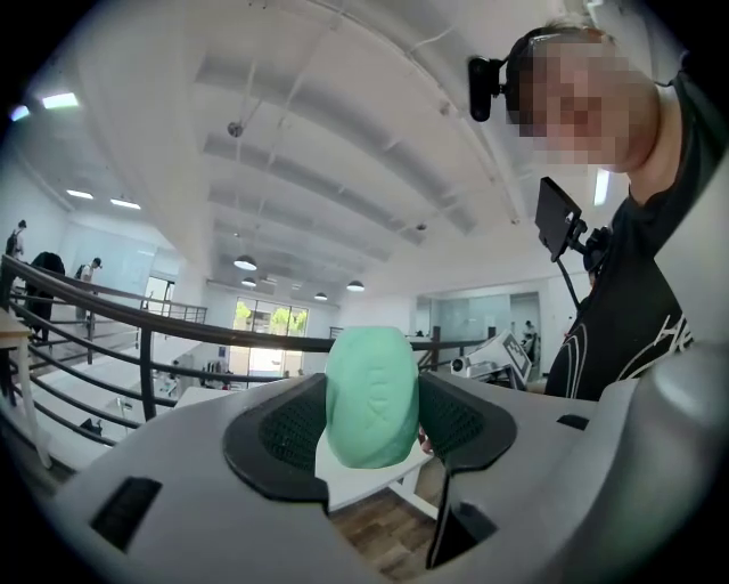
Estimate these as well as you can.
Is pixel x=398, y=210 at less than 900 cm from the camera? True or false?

true

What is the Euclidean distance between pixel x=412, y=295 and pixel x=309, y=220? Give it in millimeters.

3701 mm

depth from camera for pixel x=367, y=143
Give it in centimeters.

205.7 cm

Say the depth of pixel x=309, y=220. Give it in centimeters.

433.4 cm

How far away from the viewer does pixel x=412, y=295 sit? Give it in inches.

204.5 in

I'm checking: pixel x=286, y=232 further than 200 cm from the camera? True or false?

true

